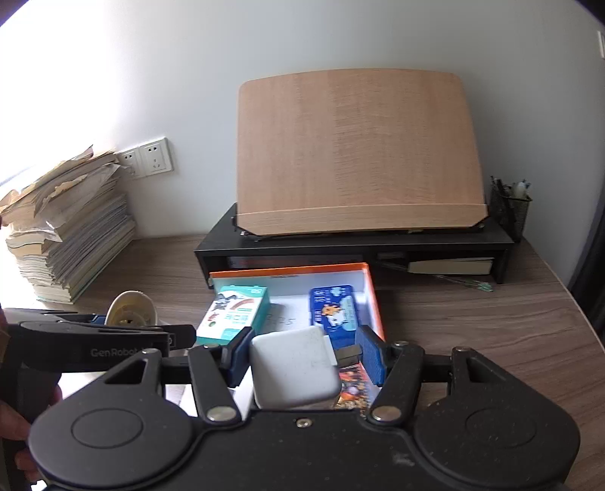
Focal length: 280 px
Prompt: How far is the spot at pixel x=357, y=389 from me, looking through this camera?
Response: Estimated at 0.254 metres.

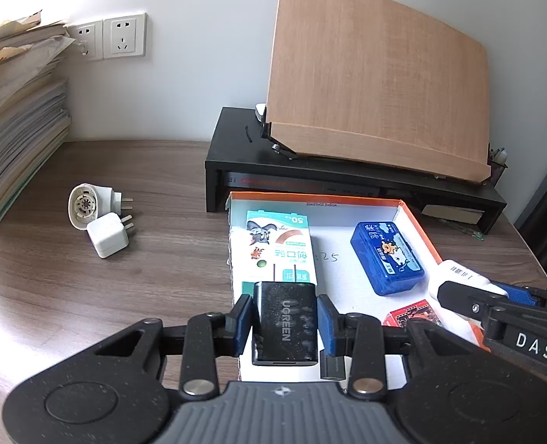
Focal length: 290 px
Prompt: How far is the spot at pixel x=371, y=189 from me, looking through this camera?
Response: Estimated at 0.359 metres.

